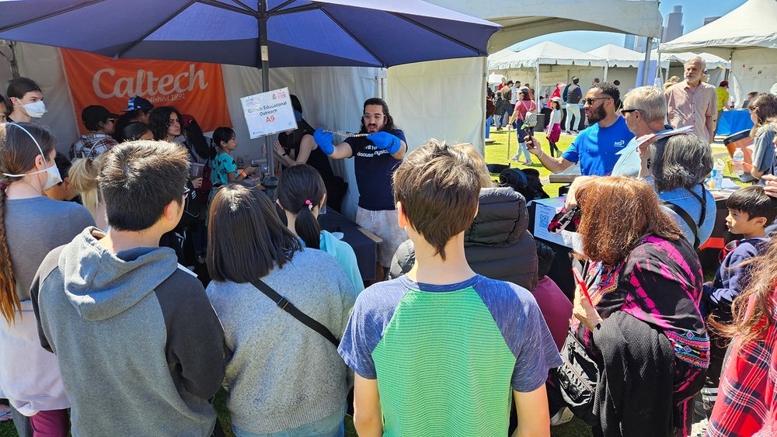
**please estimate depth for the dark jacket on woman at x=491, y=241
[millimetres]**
1935 millimetres

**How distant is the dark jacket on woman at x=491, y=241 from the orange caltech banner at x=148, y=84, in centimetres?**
369.9 centimetres

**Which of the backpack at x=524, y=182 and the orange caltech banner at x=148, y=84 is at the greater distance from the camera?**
The orange caltech banner

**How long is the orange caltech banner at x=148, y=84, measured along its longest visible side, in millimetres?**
1349 millimetres

